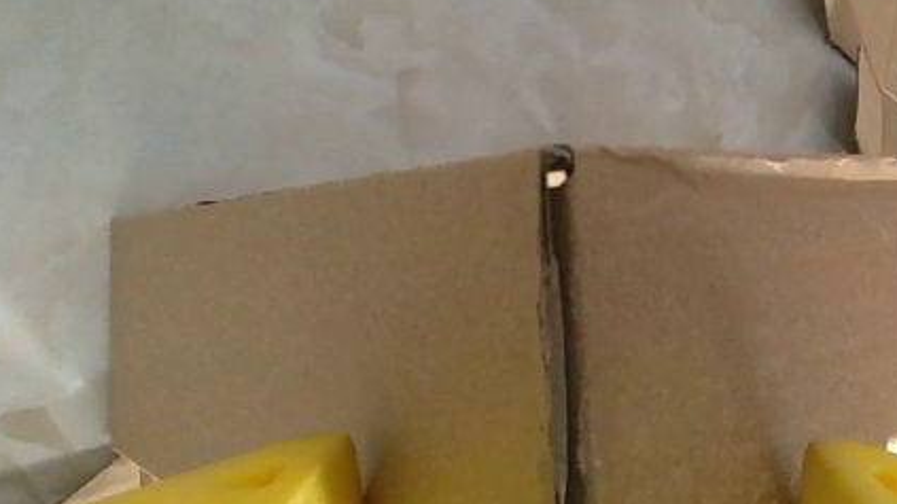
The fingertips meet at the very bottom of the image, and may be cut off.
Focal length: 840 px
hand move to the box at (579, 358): 0.0 centimetres left, then 2.4 centimetres up, then 0.8 centimetres back.
